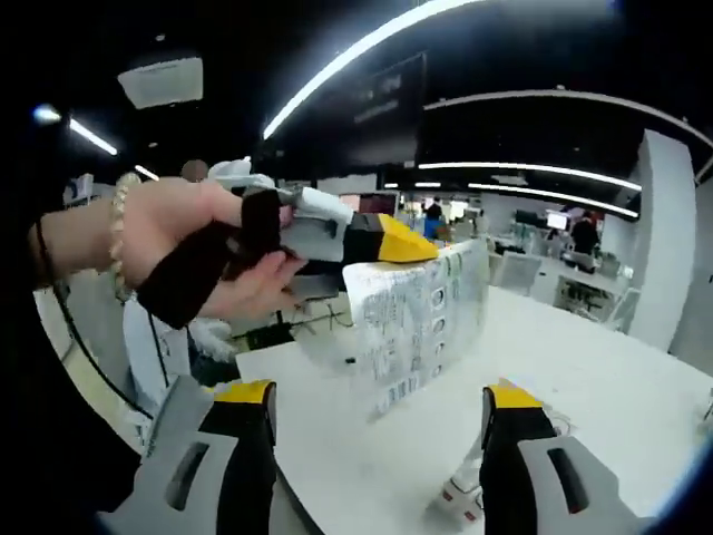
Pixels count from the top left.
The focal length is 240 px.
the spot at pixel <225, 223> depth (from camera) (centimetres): 10.3
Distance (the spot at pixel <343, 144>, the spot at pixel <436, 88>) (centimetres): 285.4
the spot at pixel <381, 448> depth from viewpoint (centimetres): 27.9
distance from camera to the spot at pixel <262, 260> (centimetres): 11.2
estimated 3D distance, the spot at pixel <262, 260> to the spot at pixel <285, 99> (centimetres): 360.8
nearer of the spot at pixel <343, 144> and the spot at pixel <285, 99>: spot at pixel <343, 144>
